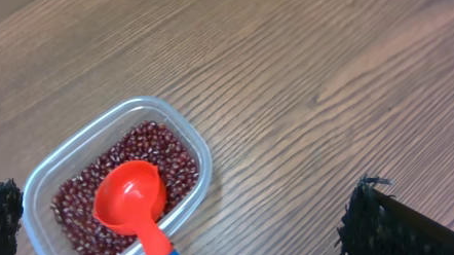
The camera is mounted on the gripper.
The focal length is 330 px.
the scoop at (129, 199) distance along gripper axis (millimetres): 165
fingertip-to-scoop at (129, 199) lateral offset (millimetres; positive means right): -55
